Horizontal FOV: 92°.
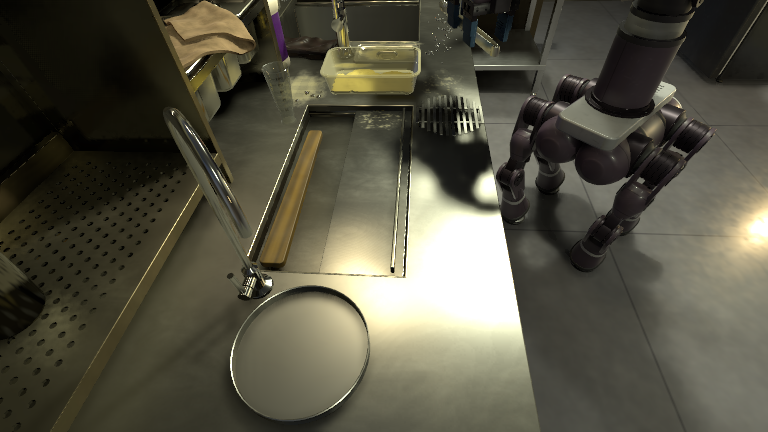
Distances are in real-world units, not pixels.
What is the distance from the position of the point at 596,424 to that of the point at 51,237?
136.0 centimetres

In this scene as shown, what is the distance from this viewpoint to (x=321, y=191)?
0.695m

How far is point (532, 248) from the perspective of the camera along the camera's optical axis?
5.037 feet

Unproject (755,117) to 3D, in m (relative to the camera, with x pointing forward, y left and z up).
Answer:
(2.081, -2.073, 0.550)

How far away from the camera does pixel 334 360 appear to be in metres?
0.447

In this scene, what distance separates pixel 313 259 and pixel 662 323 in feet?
4.351

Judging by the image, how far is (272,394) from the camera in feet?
1.389

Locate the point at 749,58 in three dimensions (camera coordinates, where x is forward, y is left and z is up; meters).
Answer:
(2.191, -2.148, 0.926)

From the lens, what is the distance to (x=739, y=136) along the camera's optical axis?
6.474 feet

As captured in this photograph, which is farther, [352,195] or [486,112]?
[486,112]

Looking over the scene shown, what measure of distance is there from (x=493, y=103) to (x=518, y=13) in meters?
0.739

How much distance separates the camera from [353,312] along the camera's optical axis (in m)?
0.488

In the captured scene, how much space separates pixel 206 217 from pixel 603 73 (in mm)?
1146

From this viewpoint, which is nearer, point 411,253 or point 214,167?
point 214,167

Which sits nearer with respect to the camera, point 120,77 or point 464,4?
point 120,77

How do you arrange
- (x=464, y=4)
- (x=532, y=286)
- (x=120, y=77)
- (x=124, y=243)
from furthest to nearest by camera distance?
(x=532, y=286) → (x=464, y=4) → (x=120, y=77) → (x=124, y=243)

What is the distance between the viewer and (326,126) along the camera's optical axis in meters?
0.837

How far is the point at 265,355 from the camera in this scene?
45.4cm

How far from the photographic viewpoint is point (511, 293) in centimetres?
50.1

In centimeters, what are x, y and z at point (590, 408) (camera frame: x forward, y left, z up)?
(112.6, -62.3, -58.1)

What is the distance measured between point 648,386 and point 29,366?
1470 mm

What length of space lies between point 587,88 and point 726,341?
3.186ft

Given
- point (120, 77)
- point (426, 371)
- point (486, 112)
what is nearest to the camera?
point (426, 371)
